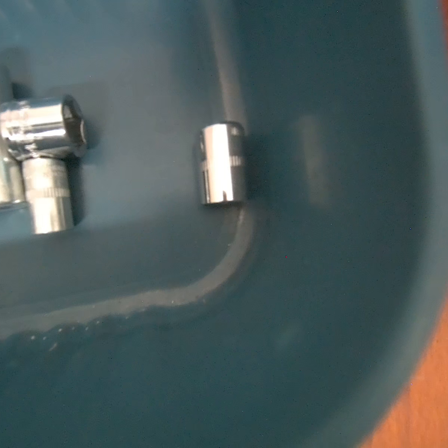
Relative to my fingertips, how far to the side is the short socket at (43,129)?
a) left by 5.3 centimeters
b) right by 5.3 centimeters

a

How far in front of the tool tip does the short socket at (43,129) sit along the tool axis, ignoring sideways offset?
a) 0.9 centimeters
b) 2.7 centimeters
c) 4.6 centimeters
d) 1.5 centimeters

b

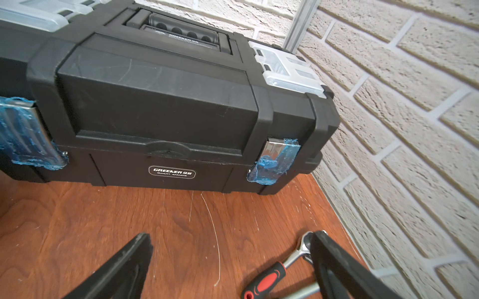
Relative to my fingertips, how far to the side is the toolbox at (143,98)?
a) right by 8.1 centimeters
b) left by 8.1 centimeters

b

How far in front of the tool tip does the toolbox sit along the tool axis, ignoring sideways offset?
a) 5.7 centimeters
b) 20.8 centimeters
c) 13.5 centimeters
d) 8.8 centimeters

d

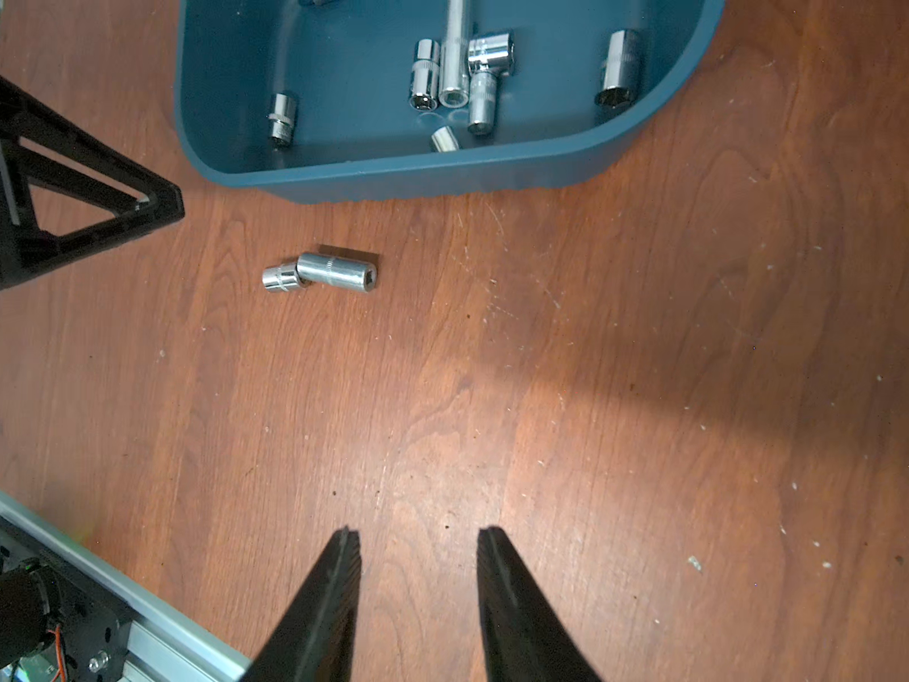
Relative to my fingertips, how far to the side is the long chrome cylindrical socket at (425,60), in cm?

Left by 0.2 centimeters

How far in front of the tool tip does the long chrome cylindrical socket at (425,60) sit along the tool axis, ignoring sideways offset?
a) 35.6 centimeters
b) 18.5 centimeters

b

